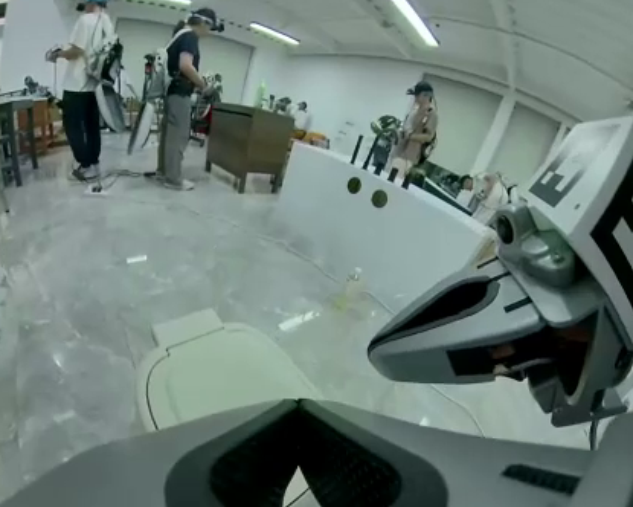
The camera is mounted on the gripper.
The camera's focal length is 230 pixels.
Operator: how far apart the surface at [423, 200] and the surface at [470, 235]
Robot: Close to 32.1cm.
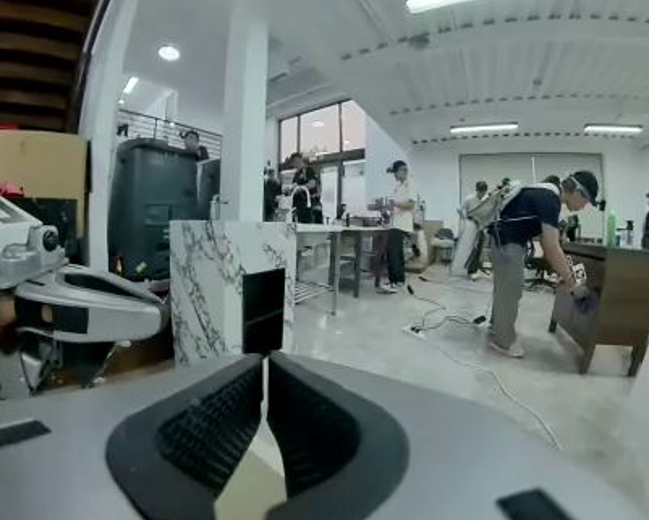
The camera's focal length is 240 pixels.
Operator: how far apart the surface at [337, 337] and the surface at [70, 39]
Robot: Close to 345.8cm.
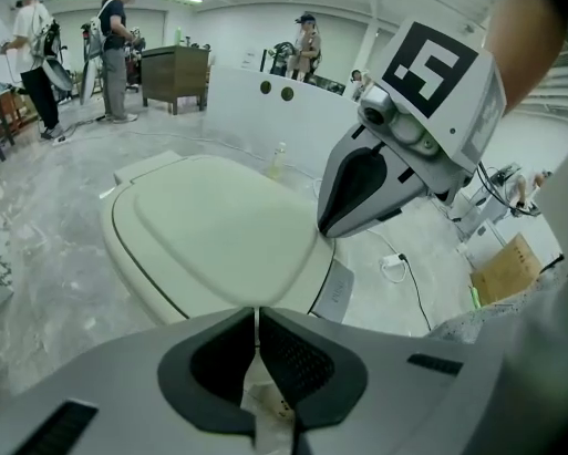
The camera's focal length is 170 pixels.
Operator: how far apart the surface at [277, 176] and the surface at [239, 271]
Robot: Close to 103.2cm.
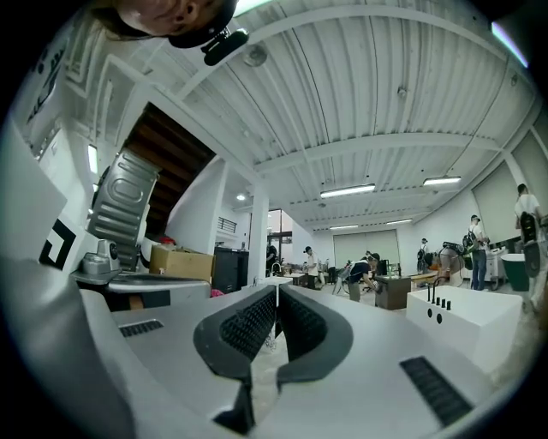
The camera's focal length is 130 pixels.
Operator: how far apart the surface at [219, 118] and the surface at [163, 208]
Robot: Close to 204.5cm.
